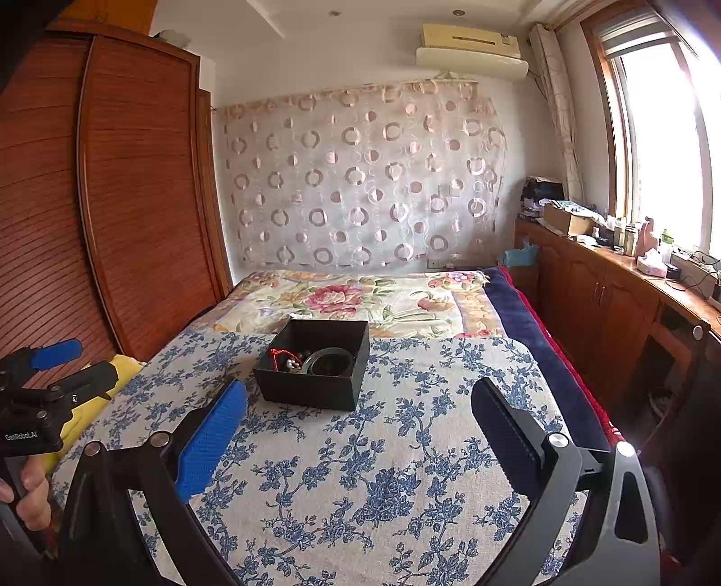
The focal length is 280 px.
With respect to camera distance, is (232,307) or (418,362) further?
(232,307)

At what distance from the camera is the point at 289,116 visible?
1.79 metres

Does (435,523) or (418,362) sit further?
(418,362)

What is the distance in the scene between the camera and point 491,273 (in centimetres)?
139.0

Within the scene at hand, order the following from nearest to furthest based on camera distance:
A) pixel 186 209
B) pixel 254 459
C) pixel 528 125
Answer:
1. pixel 254 459
2. pixel 186 209
3. pixel 528 125

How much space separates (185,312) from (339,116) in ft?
5.72

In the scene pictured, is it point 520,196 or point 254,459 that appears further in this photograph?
point 520,196

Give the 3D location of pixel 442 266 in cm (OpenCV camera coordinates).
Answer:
(68.4, -30.7, 219.1)

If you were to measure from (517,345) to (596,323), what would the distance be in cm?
114.1

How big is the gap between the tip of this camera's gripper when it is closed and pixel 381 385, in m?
0.25

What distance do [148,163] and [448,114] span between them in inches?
77.69

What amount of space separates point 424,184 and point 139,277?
6.329 ft

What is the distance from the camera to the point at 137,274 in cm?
83.1

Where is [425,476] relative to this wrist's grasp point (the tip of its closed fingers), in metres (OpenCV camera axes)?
(0.064, 0.134, 0.102)

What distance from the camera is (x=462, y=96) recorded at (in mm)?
1582

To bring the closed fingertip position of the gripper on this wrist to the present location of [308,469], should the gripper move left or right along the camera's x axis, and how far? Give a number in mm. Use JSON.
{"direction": "left", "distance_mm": 53}

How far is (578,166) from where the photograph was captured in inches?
53.16

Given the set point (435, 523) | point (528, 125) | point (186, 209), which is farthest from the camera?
point (528, 125)

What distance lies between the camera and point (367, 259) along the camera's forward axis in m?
2.25

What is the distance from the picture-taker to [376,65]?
1566 mm

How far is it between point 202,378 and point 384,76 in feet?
7.50

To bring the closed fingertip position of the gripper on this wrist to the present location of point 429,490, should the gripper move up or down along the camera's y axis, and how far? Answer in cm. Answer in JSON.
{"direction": "down", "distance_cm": 14.2}

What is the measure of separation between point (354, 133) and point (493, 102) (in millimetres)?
1159

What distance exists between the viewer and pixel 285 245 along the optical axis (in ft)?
7.42

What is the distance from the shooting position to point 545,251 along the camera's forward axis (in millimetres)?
1547

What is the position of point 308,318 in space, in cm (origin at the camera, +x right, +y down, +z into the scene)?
(-21.3, 5.8, 115.4)

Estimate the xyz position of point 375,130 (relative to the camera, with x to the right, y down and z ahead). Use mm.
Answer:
(121, -1312, 1799)
